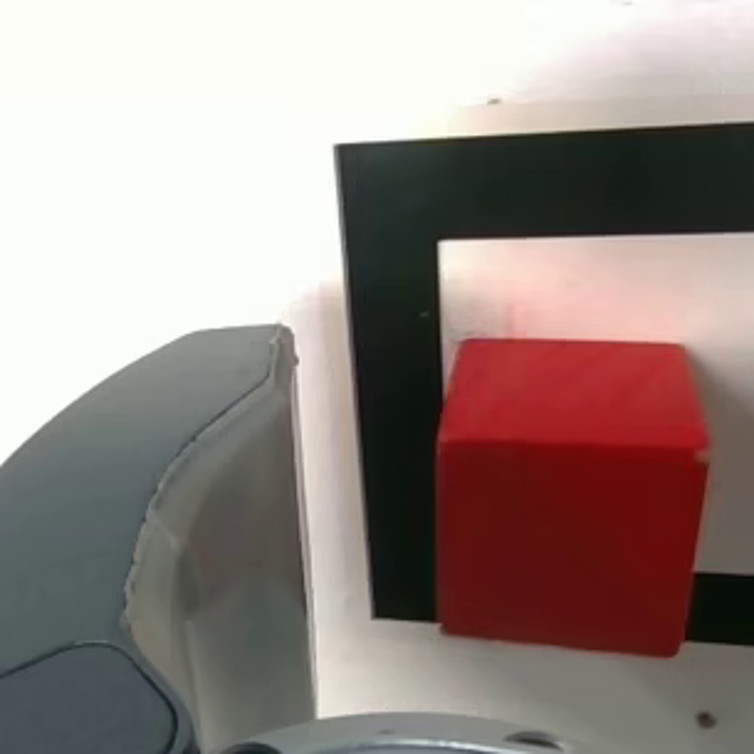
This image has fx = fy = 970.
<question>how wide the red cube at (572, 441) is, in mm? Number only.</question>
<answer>40</answer>
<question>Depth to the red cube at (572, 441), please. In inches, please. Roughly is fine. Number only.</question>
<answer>6</answer>
